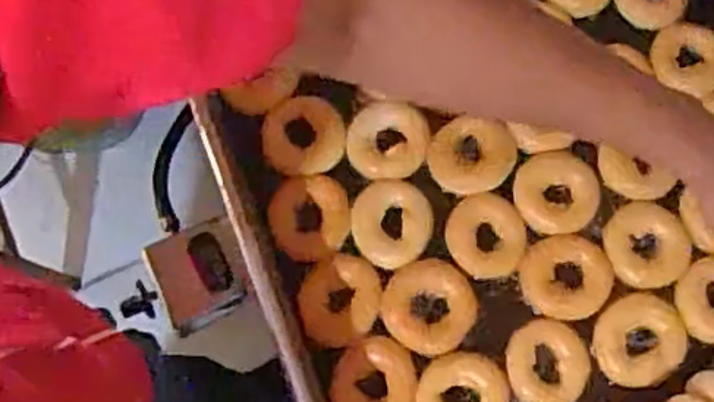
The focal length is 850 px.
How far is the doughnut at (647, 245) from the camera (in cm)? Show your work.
Endpoints: (602, 245), (692, 245)
Actual span ≈ 7.9 cm
Apparent span = 692 − 602 = 90 px
Distance = focal length × actual span ÷ apparent span = 850 × 7.9 ÷ 90 = 74.6 cm
